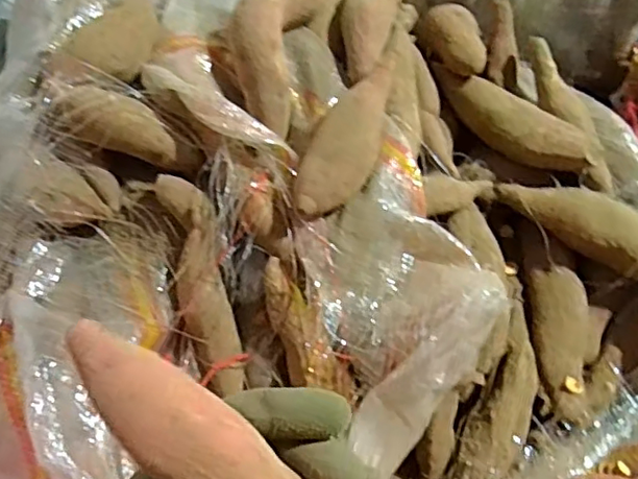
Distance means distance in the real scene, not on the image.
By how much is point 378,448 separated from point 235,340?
139 mm

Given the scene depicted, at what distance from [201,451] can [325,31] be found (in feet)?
1.373

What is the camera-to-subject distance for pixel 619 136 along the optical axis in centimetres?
58.2

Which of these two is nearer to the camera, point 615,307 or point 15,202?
point 15,202

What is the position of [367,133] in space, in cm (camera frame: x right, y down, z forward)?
(3.7, -8.2, 47.6)

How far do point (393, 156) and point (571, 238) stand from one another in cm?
18.7

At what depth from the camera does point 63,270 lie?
1.663 feet

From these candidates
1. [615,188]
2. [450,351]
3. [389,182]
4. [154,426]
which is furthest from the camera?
[615,188]

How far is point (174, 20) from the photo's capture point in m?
0.583

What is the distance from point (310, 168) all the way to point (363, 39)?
0.449ft

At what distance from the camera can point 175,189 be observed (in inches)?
19.79

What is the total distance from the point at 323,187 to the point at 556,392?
0.861 ft

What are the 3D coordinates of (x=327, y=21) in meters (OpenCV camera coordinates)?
(0.008, -0.203, 0.572)

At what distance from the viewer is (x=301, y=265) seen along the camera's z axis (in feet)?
1.570

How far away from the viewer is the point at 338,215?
0.495 m

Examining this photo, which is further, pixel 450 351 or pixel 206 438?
pixel 450 351

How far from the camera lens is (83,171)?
0.492m

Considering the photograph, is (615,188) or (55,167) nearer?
(55,167)

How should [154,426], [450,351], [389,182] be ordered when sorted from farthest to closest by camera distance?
[389,182], [450,351], [154,426]

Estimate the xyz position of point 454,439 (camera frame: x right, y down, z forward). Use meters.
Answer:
(0.112, 0.166, 0.519)

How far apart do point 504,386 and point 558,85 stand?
0.929 feet

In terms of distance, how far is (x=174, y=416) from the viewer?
0.256 meters

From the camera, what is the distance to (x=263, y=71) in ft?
1.637
